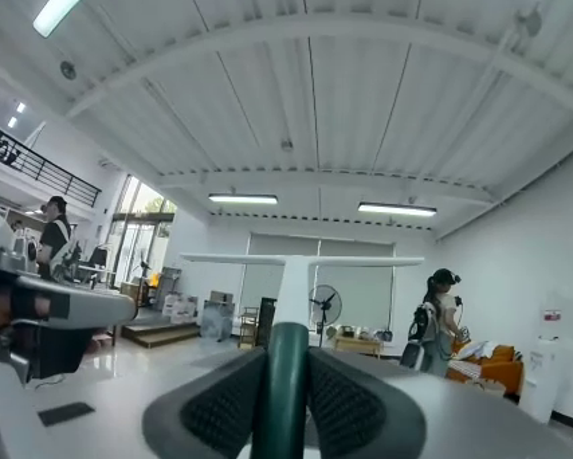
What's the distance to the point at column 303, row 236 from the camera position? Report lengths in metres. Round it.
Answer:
4.5 meters
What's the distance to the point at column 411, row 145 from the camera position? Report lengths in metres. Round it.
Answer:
2.0 meters
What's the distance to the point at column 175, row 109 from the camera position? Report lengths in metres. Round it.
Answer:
1.9 meters
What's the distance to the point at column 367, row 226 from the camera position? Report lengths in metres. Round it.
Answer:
4.3 meters
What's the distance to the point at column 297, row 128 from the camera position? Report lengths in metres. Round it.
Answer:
2.1 meters
